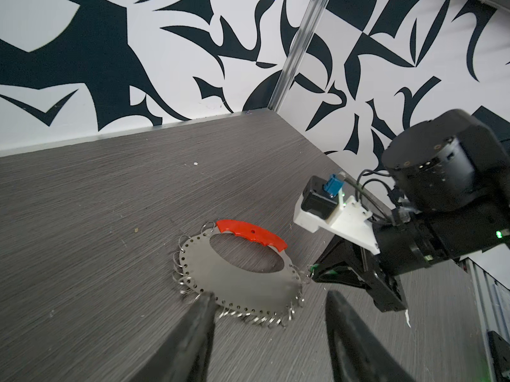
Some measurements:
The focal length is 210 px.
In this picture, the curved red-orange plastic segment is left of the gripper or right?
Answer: left
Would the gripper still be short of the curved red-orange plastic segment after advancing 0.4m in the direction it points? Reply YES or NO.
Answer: NO
